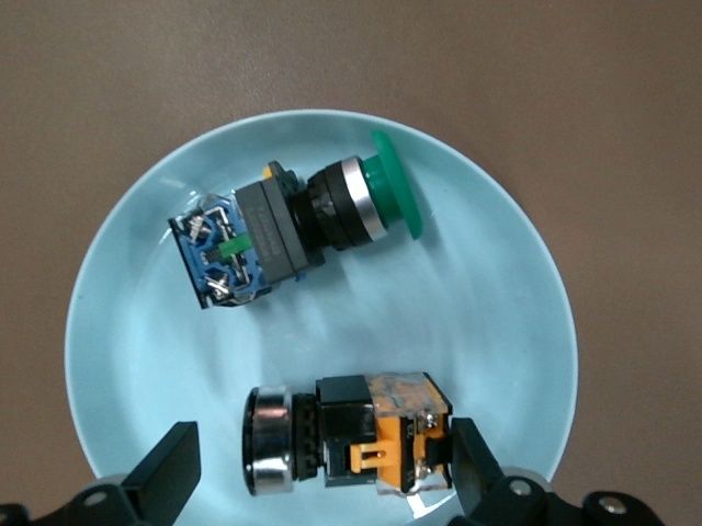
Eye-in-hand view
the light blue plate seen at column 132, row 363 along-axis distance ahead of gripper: 0.4 inches
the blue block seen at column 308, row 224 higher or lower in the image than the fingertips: higher
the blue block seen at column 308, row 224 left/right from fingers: left by 0.2 inches
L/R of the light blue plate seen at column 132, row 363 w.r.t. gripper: left
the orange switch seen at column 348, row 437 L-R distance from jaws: right by 0.3 inches
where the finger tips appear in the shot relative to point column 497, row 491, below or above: above
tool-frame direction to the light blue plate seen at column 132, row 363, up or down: up
